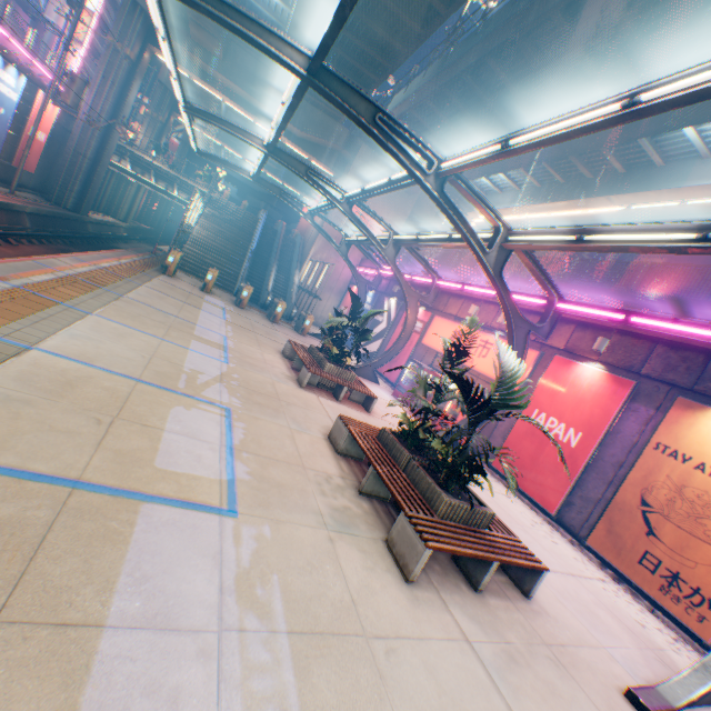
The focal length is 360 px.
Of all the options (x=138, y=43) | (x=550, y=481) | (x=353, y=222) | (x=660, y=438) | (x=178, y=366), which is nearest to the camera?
(x=178, y=366)

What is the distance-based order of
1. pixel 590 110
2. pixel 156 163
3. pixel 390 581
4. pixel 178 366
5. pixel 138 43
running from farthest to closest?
pixel 156 163, pixel 138 43, pixel 178 366, pixel 590 110, pixel 390 581

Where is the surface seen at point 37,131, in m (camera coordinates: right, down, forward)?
(-16.82, -11.83, 18.78)

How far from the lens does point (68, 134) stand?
24859 millimetres

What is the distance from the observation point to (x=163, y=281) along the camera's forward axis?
16516 mm

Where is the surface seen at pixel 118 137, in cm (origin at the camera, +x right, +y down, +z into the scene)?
(-1701, -1566, 2550)

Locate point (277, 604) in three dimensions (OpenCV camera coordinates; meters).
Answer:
(-0.76, 2.41, 3.43)

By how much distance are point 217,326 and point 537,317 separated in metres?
11.9

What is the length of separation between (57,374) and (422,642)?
605cm

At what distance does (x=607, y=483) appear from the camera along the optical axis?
934 centimetres

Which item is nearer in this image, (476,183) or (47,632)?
(47,632)

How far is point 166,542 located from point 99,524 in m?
0.61

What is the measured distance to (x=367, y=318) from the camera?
39.7ft

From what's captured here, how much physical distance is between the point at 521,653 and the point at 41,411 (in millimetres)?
6678

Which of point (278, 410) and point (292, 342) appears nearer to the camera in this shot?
point (278, 410)

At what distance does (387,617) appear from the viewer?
3.96 metres

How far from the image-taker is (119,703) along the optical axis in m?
2.23

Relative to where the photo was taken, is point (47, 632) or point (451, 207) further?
point (451, 207)

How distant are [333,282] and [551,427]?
917 inches

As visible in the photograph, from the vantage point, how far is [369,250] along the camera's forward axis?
1236 inches

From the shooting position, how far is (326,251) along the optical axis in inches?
1187

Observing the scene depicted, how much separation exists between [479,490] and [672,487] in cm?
425

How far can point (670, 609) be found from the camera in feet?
24.3
